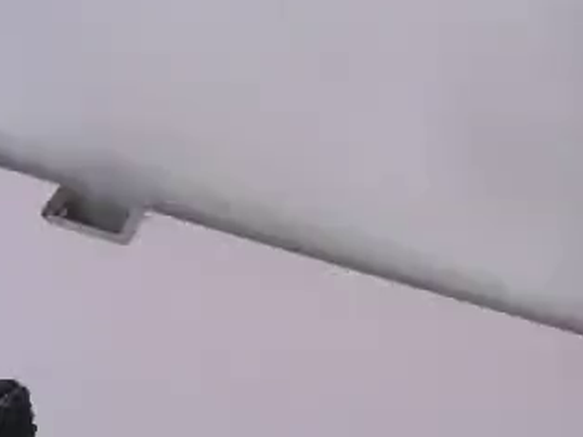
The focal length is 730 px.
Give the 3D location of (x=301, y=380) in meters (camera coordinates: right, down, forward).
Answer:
(0.008, 0.100, 0.469)

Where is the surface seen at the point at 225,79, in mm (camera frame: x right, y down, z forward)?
(-39, -83, 436)

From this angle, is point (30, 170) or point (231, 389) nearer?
point (231, 389)

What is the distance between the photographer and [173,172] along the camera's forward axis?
52.2 centimetres

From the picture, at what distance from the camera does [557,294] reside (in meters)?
0.495

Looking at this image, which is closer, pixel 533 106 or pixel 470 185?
pixel 533 106

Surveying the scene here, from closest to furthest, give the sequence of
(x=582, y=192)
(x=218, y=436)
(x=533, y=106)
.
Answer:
(x=533, y=106), (x=582, y=192), (x=218, y=436)

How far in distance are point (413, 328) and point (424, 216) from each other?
0.251ft

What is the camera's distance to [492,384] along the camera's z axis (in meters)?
0.472

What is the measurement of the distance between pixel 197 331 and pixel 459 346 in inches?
6.74

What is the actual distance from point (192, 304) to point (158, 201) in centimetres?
9.6

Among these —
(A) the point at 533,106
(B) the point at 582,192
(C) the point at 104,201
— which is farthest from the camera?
(C) the point at 104,201

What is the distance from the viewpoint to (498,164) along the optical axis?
0.419 meters

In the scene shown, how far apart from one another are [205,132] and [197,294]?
107mm

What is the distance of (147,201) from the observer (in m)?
0.557

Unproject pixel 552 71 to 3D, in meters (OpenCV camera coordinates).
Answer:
(0.134, -0.075, 0.358)

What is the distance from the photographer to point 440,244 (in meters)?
0.491

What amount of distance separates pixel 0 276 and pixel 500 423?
0.332 m

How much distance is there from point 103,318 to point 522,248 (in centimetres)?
27.3

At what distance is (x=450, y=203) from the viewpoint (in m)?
0.457

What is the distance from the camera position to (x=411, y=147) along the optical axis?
16.96 inches

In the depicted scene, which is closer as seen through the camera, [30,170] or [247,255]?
[247,255]

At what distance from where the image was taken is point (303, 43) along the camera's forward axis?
1.298 feet
